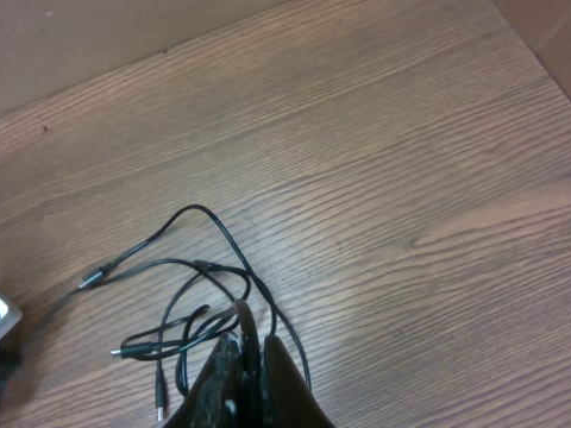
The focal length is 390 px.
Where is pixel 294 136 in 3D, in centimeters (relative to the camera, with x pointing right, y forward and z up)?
(1.0, 49.0, 9.8)

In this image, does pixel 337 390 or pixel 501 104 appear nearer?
pixel 337 390

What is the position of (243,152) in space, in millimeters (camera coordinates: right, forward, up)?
(-54, 485, 77)

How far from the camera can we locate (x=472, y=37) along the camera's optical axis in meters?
0.527

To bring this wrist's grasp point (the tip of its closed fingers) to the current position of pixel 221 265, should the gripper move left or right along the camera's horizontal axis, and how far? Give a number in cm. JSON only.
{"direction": "left", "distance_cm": 6.8}

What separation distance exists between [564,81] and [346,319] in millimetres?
400

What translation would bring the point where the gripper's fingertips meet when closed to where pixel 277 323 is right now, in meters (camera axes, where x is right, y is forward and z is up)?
(-0.003, 0.329, -0.086)

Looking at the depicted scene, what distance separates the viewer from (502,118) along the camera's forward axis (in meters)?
0.492

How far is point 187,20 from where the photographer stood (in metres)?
0.507

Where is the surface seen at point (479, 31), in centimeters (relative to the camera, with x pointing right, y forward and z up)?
(25.9, 53.0, 24.5)

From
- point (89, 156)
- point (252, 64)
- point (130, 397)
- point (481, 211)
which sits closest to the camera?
point (130, 397)

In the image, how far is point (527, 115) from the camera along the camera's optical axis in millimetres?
492

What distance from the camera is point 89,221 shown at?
0.462 m

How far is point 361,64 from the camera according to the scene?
1.704 feet

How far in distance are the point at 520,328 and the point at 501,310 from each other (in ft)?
0.080

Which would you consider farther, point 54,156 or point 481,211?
point 54,156

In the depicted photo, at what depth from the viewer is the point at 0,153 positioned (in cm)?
49.3

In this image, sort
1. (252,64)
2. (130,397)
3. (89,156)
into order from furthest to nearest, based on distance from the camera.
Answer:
(252,64)
(89,156)
(130,397)

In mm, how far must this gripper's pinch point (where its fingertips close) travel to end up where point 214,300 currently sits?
352

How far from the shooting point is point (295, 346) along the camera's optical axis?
41.7cm

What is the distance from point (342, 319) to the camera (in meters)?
0.425

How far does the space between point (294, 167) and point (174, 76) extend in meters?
0.215

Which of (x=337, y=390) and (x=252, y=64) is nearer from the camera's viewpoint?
(x=337, y=390)

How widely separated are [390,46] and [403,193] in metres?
0.209

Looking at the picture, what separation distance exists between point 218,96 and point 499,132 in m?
0.355

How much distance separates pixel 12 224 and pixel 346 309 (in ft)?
1.392

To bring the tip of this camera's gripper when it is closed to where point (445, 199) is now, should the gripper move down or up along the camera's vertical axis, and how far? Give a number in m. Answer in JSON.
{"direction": "up", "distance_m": 0.052}
